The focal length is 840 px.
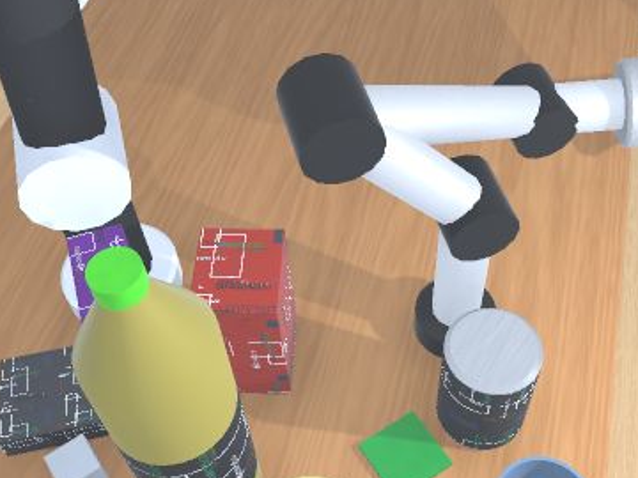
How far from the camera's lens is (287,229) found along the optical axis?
0.844 metres

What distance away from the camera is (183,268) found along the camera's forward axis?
0.822m

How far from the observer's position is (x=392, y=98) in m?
0.531

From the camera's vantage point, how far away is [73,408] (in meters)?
0.708

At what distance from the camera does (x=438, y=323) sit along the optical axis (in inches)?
28.73

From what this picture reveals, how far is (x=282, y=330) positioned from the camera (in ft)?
2.188

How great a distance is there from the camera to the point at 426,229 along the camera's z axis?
835mm

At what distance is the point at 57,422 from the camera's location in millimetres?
701

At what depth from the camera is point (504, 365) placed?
61.9cm
